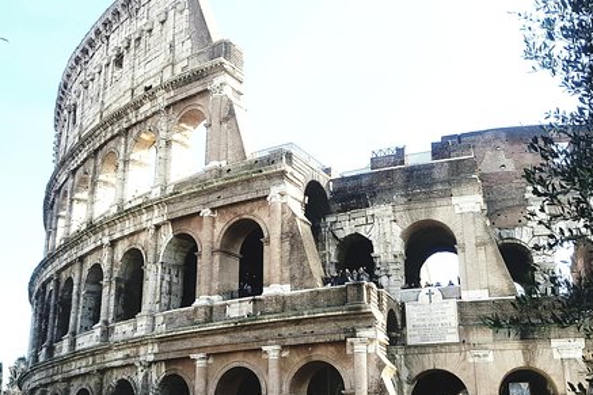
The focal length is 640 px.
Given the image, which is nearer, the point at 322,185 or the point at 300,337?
the point at 300,337

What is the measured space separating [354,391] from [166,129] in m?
12.8

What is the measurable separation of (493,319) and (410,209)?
49.2 ft

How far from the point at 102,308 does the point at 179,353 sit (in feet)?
16.7

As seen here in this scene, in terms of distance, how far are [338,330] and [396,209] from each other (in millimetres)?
5584

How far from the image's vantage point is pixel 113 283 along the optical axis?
939 inches

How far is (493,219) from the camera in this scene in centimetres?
2223

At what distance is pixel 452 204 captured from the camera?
20.8 m

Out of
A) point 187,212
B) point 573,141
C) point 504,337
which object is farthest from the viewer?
point 187,212

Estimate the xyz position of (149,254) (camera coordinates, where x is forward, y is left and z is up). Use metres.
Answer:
(22.68, 5.18, -2.03)

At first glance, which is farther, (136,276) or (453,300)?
(136,276)

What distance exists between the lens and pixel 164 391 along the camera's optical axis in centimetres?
2085

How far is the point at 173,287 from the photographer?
22309 millimetres

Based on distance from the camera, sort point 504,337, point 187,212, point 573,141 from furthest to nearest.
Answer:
point 187,212
point 504,337
point 573,141

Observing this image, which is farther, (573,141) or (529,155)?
(529,155)

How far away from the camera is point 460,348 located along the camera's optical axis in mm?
18381

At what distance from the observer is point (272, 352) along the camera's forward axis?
18386 millimetres

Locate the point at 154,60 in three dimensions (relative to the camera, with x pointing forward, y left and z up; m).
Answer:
(26.93, 5.86, 5.62)

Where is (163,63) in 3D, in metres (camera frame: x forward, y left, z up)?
(26.27, 5.34, 5.37)

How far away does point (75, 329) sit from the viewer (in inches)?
995

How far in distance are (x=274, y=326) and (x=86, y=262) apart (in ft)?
36.3

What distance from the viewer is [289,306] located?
18700 mm

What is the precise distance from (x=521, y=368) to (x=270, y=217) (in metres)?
8.76
